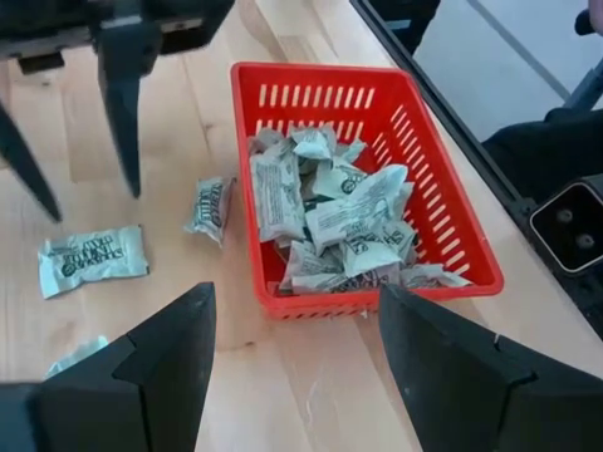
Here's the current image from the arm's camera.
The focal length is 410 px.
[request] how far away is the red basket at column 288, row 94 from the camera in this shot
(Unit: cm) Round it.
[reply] It's roughly 25 centimeters from the lens.
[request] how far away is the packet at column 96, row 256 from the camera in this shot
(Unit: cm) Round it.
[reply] It's roughly 22 centimeters from the lens.
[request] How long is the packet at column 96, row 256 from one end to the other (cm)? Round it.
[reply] Probably 5 centimeters.
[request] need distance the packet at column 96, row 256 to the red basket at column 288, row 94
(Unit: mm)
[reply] It comes to 148 millimeters.
